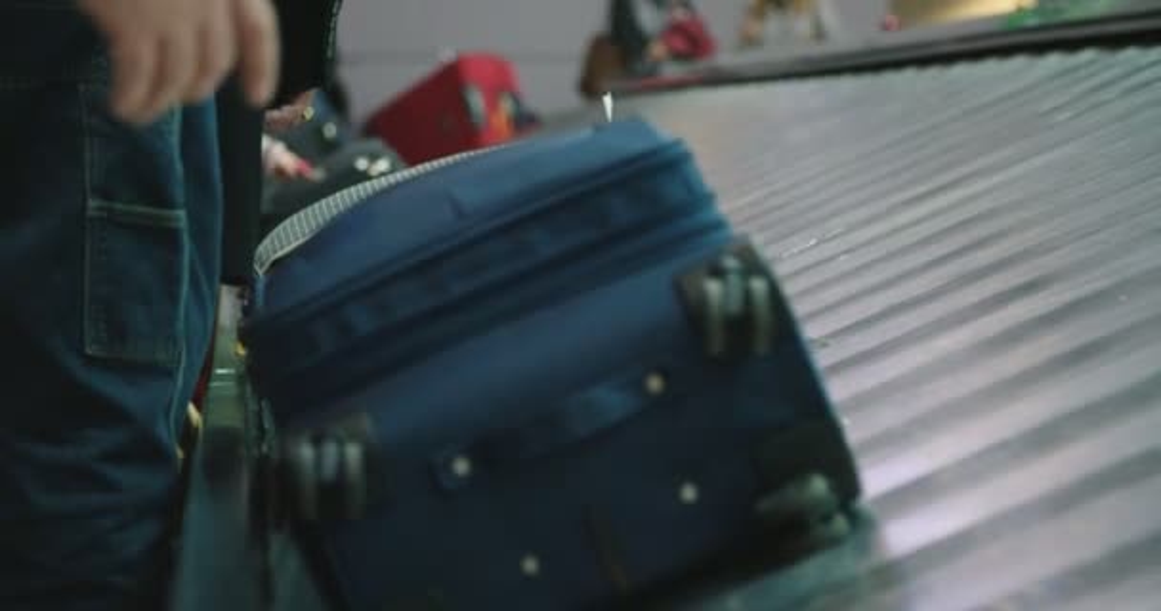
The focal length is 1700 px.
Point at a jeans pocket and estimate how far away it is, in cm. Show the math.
Location: (134, 237)
Edges: (105, 88), (142, 363)
Apparent size = √((142 - 105)² + (363 - 88)²) = 277 px
Actual size ≈ 25.2 cm
Distance from the camera = focal length · actual size / apparent size = 1700 · 25.2 / 277 = 154.7 cm
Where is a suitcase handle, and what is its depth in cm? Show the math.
Location: (564, 424)
Edges: (438, 476), (696, 369)
Apparent size = √((696 - 438)² + (476 - 369)²) = 279 px
Actual size ≈ 21.9 cm
Distance from the camera = focal length · actual size / apparent size = 1700 · 21.9 / 279 = 133.4 cm
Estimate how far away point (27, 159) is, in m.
1.497
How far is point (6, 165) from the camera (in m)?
1.501
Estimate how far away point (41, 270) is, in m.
1.505
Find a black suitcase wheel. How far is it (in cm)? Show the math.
Location: (802, 516)
Edges: (757, 516), (846, 516)
Apparent size = 846 - 757 = 89 px
Actual size ≈ 7.4 cm
Distance from the camera = focal length · actual size / apparent size = 1700 · 7.4 / 89 = 141.3 cm
